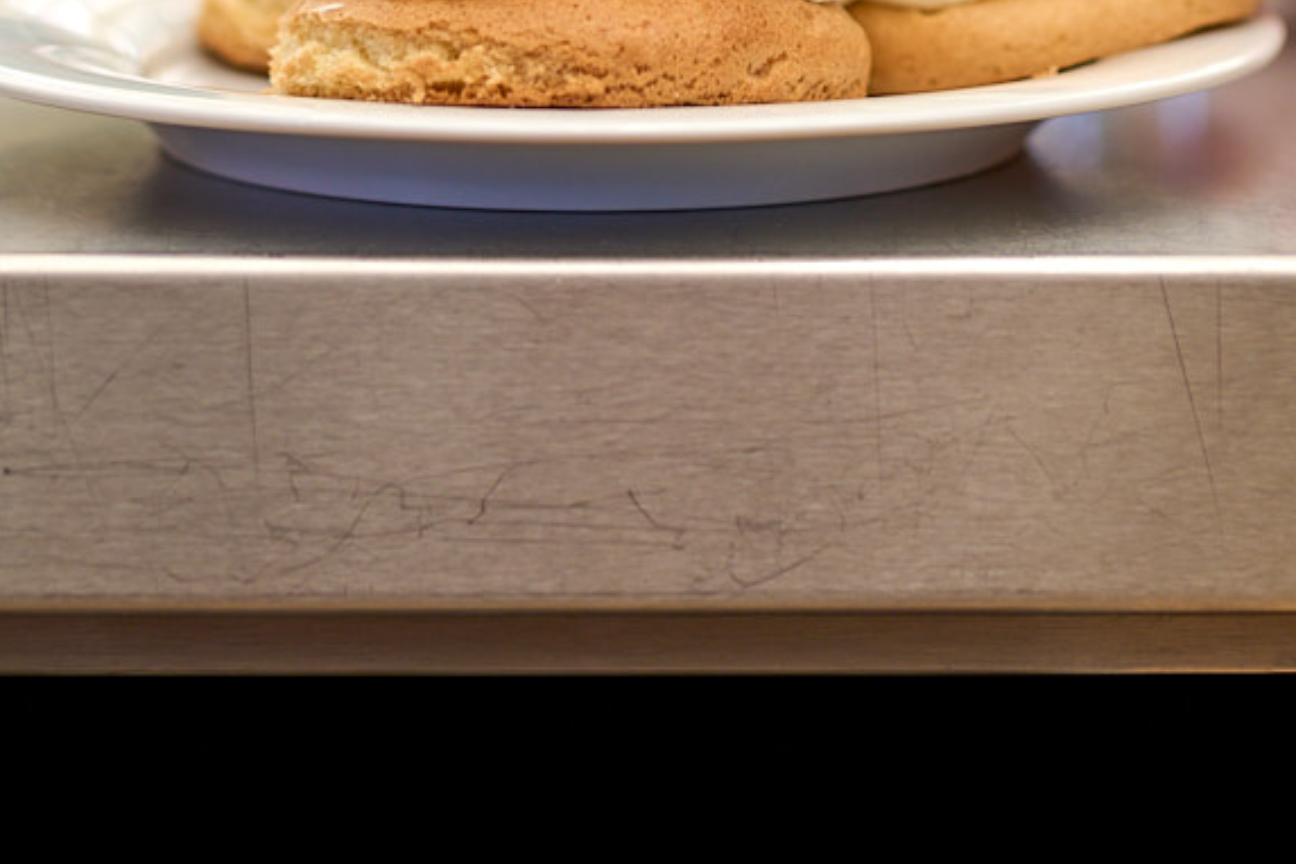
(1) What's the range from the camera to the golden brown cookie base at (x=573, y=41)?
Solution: The depth is 0.591 m.
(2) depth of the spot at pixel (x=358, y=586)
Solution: Around 0.562 m.
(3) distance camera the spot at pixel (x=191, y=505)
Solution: It's roughly 0.563 m from the lens.
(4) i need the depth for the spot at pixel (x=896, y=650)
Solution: Maybe 0.582 m.
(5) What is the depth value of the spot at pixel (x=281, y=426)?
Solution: The spot at pixel (x=281, y=426) sits about 0.561 m away.
